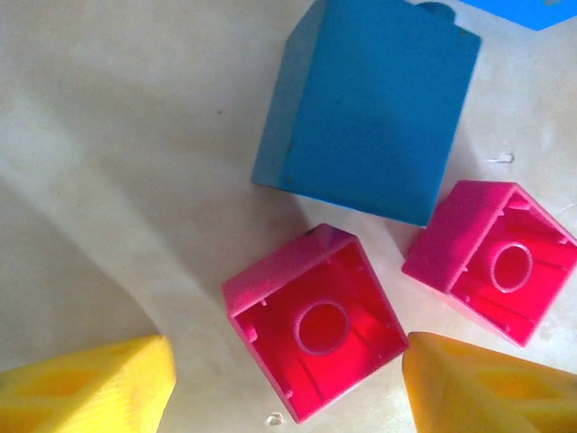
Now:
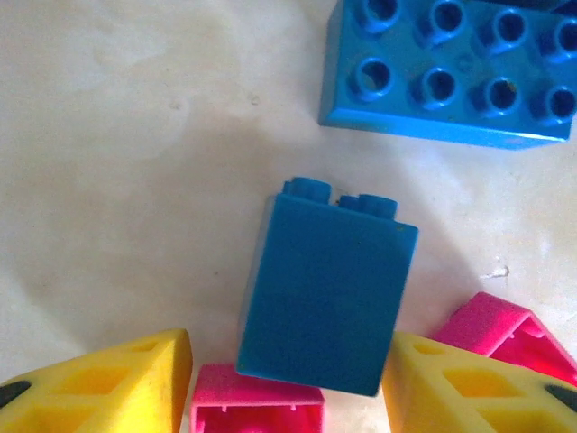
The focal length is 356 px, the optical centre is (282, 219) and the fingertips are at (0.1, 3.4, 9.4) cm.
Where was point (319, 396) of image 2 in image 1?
[352, 235]
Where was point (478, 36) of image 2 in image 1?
out of view
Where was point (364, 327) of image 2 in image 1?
[418, 144]
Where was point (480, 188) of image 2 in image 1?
[500, 66]
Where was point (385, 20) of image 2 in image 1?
out of view
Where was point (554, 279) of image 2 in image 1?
[553, 171]
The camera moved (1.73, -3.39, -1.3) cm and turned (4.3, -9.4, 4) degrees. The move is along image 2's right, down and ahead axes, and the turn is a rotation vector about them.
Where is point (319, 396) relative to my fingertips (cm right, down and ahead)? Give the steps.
In image 1: (352, 235)
Lens distortion: small
With the camera's turn undone = (352, 235) rotated by (-4.3, 9.4, -4) degrees = (418, 256)
Shift in y = 256 - 396 = -140 px
Pixels from centre = 256 - 219 = 37 px
Depth = (focal length * move down - pixels from centre * move ahead) / shift = (356 * (-3.39) - 37 * (-1.3)) / (-140) = (-1206.84 - (-48.1)) / (-140) = -1158.74 / (-140) = 8.3 cm
Right of the camera = (x - centre x) * depth / focal length = (319 - 282) * 8.3 / 356 = 0.9 cm
Down from the camera = (y - centre y) * depth / focal length = (396 - 219) * 8.3 / 356 = 4.1 cm
From the fingertips = (right, down, depth) - fingertips = (0.9, 4.1, 8.3) - (0.1, 3.4, 9.4) = (0.8, 0.7, -1.1) cm
Between the fingers? yes
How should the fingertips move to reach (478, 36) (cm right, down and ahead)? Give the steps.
In image 1: out of view, so can't triangulate
Depth by eye ~ 8.5 cm
Right of the camera = (x - centre x) * depth / focal length = (478 - 282) * 8.5 / 356 = 4.7 cm
Down from the camera = (y - centre y) * depth / focal length = (36 - 219) * 8.5 / 356 = -4.4 cm
From the fingertips = (right, down, depth) - fingertips = (4.7, -4.4, 8.5) - (0.1, 3.4, 9.4) = (4.6, -7.8, -0.9) cm
Between the fingers? no
